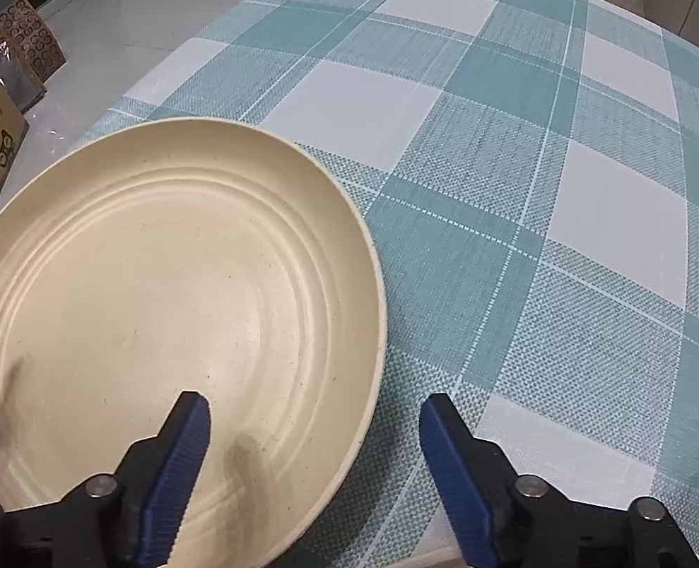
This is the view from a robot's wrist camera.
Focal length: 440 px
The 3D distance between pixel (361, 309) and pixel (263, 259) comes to 5.0 cm.
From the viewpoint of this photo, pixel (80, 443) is 13.4 cm away.
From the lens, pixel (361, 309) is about 13.5 cm away.
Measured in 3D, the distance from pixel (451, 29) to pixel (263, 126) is 15.4 cm.
